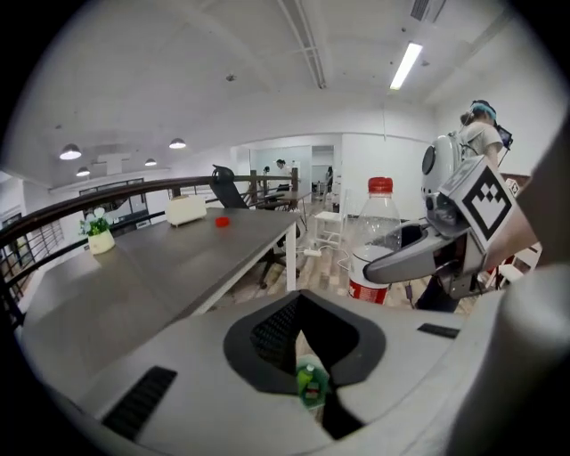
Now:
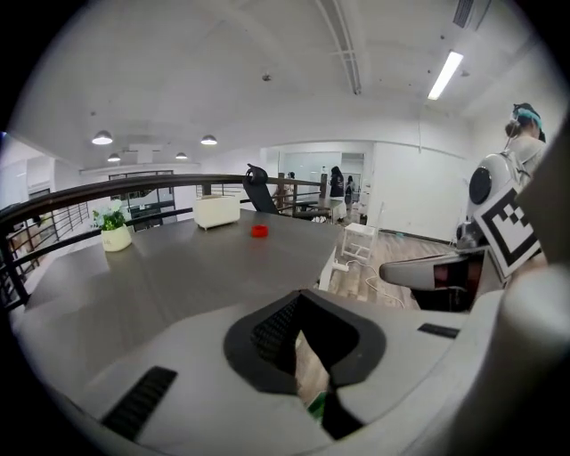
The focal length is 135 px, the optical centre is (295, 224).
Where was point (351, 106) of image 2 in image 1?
[316, 100]
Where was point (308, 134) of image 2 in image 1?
[276, 130]
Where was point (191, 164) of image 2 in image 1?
[161, 169]
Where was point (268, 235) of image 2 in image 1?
[230, 225]
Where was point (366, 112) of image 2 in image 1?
[331, 105]
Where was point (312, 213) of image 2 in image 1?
[275, 204]
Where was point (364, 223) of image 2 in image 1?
[337, 211]
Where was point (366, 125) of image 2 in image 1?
[331, 117]
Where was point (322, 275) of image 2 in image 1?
[288, 258]
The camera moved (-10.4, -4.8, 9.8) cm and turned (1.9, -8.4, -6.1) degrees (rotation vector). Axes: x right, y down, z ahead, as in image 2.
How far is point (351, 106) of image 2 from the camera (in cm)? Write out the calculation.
Same point in image 1: (316, 100)
Lens distortion: too large to triangulate
Estimated depth ≈ 229.9 cm
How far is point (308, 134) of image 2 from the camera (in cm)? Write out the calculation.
Same point in image 1: (276, 130)
Lens distortion: too large to triangulate
Estimated depth ≈ 284.1 cm
